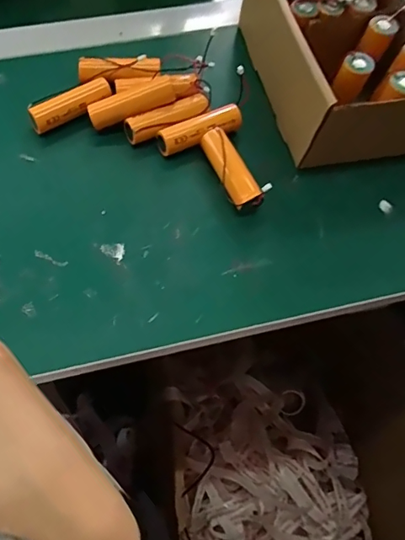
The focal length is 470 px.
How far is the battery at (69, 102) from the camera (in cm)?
40.0
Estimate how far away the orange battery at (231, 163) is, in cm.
37.8
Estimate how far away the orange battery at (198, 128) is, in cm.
39.6
